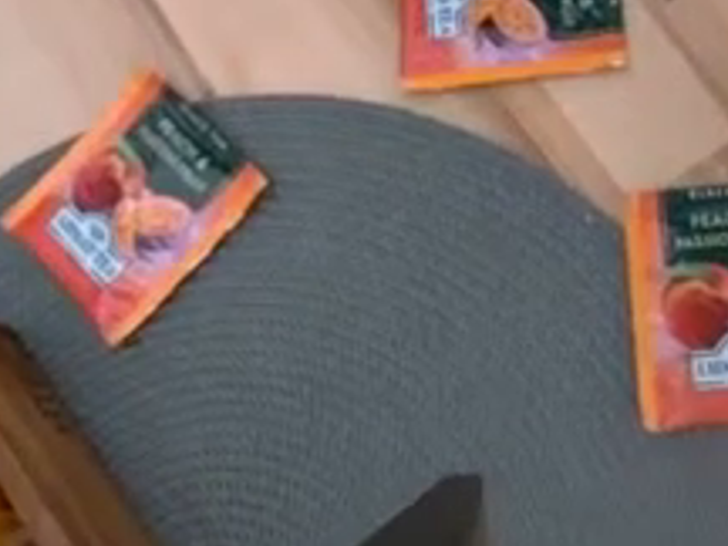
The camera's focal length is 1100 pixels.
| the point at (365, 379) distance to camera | 36cm |
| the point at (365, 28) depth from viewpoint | 39cm |
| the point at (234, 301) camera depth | 38cm |
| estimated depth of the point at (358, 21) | 39cm |
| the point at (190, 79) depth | 40cm |
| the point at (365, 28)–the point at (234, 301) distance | 10cm |
